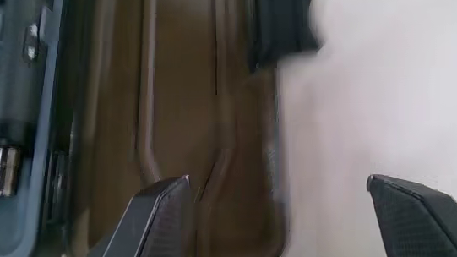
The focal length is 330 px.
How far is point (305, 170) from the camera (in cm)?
12.4
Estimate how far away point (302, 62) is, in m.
0.136
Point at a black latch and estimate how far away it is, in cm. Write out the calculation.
Pixel: (280, 33)
Opposite edges: (247, 16), (308, 13)
Size in pixels = sqrt((308 - 247)^2 + (16 - 13)^2) = 61 px
Real size: about 2.6 cm
Distance = focal length * real size / size in pixels = 330 * 2.6 / 61 = 14.1 cm
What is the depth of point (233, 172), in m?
0.132
